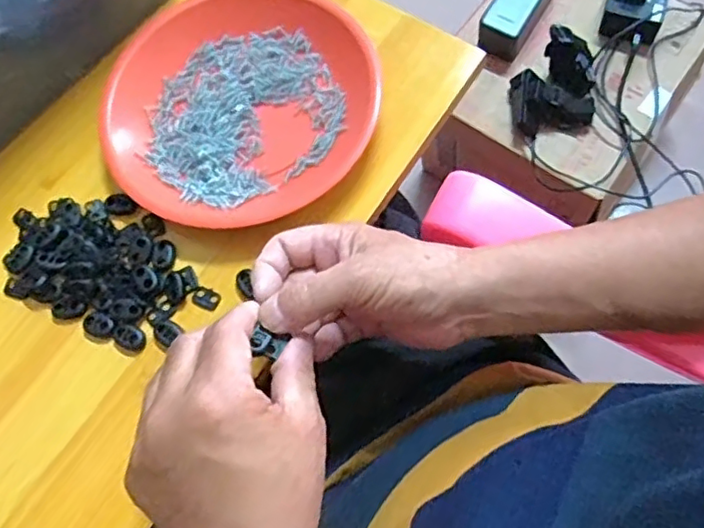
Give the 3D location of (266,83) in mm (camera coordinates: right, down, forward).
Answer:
(-61, -134, 458)

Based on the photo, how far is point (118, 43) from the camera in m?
0.507

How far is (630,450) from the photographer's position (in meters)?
0.256

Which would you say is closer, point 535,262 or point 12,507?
point 535,262

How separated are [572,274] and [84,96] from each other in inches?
15.81

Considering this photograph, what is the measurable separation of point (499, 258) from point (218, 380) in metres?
0.161

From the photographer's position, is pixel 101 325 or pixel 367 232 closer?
pixel 367 232

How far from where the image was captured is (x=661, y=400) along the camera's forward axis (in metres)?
0.264

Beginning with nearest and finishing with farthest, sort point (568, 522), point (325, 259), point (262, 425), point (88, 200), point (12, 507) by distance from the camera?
point (568, 522), point (262, 425), point (325, 259), point (12, 507), point (88, 200)

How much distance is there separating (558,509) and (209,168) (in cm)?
31.2

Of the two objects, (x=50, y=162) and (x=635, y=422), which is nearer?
(x=635, y=422)

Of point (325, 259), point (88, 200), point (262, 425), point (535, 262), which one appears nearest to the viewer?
point (262, 425)

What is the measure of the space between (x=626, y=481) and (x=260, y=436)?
158 mm

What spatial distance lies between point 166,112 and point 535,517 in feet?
1.218

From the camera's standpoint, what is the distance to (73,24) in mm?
462

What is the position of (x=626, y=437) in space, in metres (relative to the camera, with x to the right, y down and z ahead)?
(0.124, 0.078, 0.264)

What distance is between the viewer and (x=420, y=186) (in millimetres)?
964

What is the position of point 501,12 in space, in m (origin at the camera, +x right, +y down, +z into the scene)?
(0.183, -0.307, 0.709)

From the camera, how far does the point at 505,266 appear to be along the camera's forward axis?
336mm

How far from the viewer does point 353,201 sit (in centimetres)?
46.0

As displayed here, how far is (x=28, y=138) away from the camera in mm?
503

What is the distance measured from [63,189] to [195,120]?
0.105 metres

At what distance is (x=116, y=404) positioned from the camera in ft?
1.424
